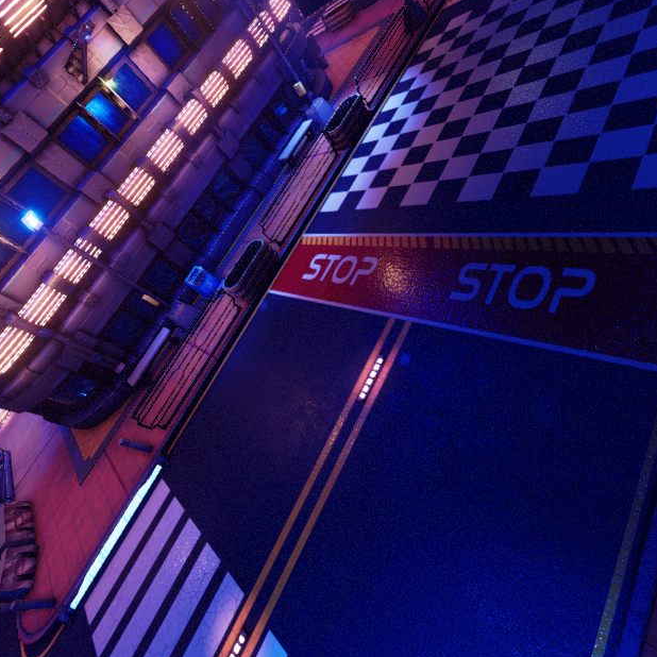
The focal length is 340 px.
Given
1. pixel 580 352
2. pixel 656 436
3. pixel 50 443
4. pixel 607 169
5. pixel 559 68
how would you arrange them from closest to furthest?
pixel 656 436, pixel 580 352, pixel 607 169, pixel 559 68, pixel 50 443

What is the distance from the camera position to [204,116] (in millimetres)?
13110

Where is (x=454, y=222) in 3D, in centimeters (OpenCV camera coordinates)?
(332, -279, 903)

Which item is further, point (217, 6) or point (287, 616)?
point (217, 6)

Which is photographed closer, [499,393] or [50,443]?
[499,393]

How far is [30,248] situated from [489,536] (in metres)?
14.8

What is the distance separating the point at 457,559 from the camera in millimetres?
5422

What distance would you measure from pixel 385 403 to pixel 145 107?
45.6 ft

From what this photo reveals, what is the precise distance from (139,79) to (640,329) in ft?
54.8

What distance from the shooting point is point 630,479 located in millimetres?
4805

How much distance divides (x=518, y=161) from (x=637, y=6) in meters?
5.51

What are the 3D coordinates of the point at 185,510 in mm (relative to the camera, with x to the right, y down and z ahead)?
(-3895, 4961, 9209)

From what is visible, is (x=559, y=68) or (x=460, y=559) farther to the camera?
(x=559, y=68)

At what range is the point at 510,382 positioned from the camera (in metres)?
6.30

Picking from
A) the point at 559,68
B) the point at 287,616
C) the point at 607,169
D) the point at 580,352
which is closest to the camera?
the point at 580,352

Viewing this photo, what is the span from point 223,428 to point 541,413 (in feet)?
26.4

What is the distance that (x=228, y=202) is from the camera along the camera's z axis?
15.9 m

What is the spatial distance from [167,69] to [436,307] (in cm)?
1369

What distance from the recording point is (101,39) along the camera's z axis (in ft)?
36.4

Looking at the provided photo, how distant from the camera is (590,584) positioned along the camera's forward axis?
4.53 m

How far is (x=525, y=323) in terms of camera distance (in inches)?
263

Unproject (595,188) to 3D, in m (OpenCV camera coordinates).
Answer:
(5.67, -2.97, 7.29)

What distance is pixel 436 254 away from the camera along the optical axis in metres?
8.83
